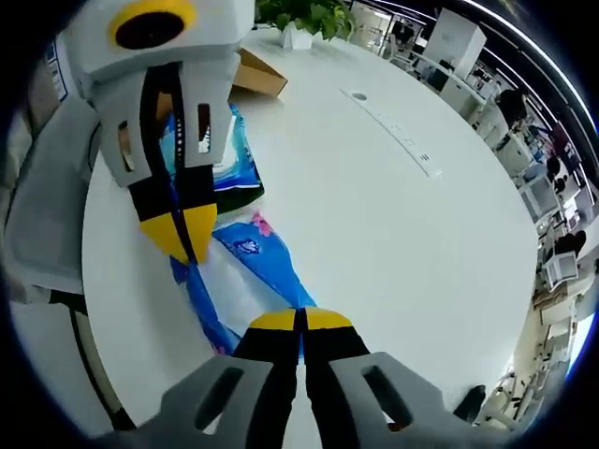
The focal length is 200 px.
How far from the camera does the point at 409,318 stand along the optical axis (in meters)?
0.178

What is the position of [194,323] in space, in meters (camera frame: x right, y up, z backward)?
(-0.103, -0.099, -0.152)

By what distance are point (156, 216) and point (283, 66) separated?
0.545 metres

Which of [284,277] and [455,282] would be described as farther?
[455,282]

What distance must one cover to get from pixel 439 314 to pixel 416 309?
4.2 cm

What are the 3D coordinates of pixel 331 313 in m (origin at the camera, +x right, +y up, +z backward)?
(0.016, -0.046, -0.090)

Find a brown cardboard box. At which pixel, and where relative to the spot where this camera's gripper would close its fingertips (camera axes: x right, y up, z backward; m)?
[260, 75], offset (-0.075, 0.290, -0.122)

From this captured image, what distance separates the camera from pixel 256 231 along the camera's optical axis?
16.1cm

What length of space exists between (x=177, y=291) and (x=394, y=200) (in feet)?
0.935

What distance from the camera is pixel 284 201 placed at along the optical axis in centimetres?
22.4

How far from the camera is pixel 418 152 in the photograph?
31.3cm

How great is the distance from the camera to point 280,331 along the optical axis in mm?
77

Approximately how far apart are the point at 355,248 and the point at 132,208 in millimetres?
289

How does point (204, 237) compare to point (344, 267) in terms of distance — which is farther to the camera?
point (344, 267)

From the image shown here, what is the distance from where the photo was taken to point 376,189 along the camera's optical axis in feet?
0.826

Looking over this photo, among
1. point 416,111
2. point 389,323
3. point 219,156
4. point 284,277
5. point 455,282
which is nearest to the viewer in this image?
point 219,156

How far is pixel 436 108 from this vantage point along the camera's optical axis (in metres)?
0.475

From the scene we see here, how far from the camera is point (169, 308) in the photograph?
0.501ft
